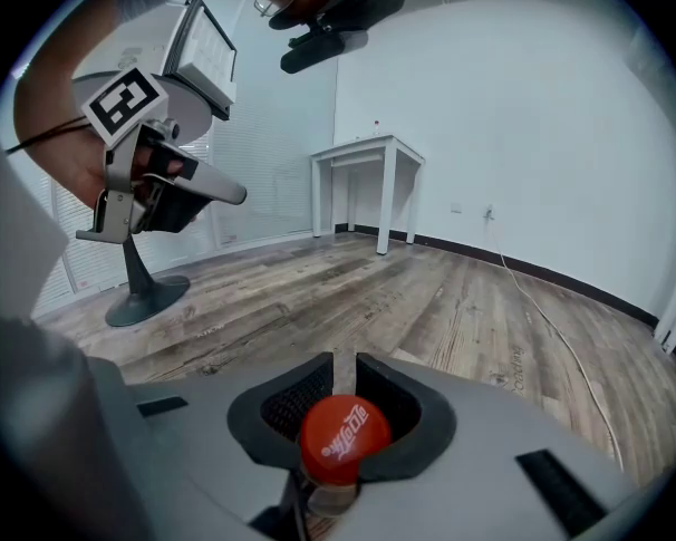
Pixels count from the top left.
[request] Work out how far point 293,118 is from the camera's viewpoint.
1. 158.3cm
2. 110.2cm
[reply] 2
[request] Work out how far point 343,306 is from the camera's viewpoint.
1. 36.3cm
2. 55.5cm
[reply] 2
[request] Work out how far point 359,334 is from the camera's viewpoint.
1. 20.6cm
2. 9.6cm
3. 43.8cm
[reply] 3
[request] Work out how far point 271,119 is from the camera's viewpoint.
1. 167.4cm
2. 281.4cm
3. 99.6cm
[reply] 3
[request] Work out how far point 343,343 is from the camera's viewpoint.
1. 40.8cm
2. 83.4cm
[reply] 1
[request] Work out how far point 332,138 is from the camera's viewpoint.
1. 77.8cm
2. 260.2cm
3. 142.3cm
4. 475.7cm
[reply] 3
